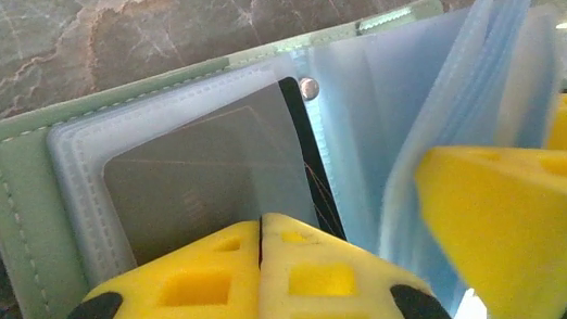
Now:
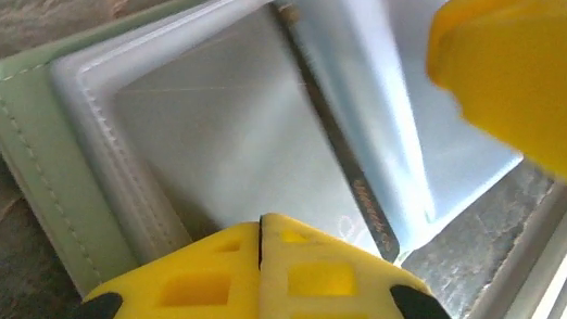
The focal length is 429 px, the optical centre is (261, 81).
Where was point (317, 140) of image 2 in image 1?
hidden
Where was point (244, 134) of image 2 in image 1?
hidden
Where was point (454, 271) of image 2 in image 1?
out of view
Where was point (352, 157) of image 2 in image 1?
hidden
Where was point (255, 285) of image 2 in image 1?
on the gripper
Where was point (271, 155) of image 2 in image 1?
hidden
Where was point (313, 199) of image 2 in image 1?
out of view
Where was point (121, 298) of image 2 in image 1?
on the gripper
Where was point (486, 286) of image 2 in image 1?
out of view
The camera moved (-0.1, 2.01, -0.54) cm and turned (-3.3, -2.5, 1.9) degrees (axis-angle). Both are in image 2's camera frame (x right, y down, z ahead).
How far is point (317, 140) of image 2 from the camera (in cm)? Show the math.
Match in image 1: hidden, so can't triangulate
Estimated depth ≈ 11.1 cm
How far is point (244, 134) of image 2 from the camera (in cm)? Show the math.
Match in image 1: hidden, so can't triangulate
Estimated depth ≈ 9.8 cm
